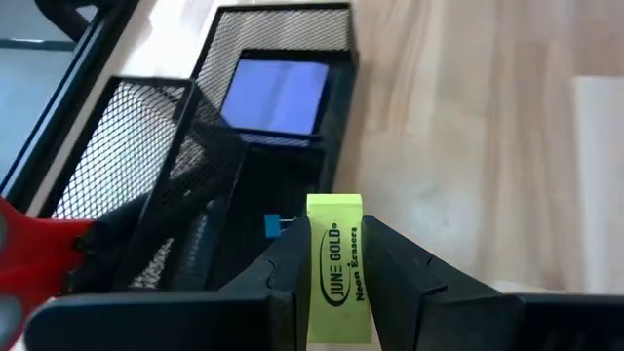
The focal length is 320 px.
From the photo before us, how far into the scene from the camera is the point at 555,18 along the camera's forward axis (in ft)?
0.756

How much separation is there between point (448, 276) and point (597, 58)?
24.2 cm

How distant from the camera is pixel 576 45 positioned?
21.9 cm

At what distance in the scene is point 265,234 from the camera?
0.691ft

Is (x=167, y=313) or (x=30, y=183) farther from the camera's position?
(x=30, y=183)

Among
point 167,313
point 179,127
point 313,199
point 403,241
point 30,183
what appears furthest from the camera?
point 30,183

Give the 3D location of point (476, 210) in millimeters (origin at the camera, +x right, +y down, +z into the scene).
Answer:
(100, 20, 194)

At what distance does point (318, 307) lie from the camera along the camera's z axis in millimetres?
101

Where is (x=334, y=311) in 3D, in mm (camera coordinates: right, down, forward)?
(7, 43, 101)

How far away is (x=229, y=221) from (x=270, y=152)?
5.6 centimetres

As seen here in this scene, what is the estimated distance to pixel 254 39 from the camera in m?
0.248

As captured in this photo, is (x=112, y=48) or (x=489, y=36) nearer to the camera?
(x=489, y=36)

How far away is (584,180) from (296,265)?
0.665 feet

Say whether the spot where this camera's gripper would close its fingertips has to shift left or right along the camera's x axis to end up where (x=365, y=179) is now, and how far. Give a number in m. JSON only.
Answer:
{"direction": "right", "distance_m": 0.025}

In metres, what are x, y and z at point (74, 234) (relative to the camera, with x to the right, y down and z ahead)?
(-0.093, 0.022, 0.121)

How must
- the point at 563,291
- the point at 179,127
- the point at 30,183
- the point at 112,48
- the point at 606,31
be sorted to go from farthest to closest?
the point at 112,48, the point at 30,183, the point at 606,31, the point at 563,291, the point at 179,127

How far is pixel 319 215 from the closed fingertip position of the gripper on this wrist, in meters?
0.010

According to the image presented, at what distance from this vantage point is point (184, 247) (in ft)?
0.690

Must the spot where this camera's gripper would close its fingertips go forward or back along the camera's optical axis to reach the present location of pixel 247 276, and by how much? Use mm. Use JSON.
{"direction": "back", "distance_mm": 43}

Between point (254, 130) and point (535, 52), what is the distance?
0.210m

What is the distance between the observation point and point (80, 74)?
0.999ft

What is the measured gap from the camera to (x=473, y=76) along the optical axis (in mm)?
228

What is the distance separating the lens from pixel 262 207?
0.715 feet

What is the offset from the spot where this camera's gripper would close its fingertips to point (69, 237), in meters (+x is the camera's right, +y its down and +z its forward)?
(-0.103, 0.003, 0.009)

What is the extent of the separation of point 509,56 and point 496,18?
0.124 feet

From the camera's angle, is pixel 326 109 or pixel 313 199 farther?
pixel 326 109
